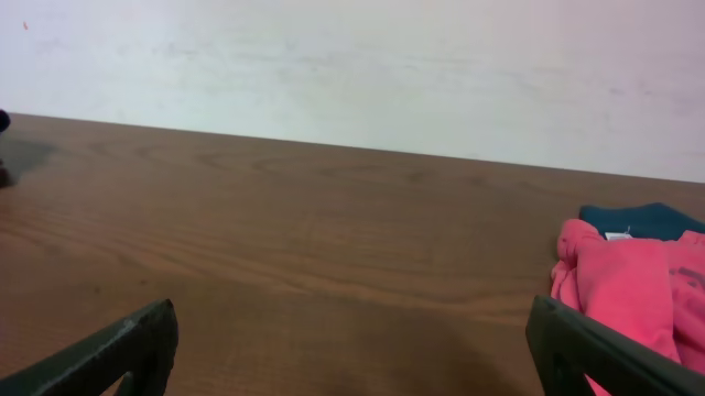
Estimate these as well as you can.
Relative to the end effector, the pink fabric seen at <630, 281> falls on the right.
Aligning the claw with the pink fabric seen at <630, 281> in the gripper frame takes 22.0 cm right and 10.5 cm down.
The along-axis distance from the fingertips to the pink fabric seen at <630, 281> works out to 15.5 cm.
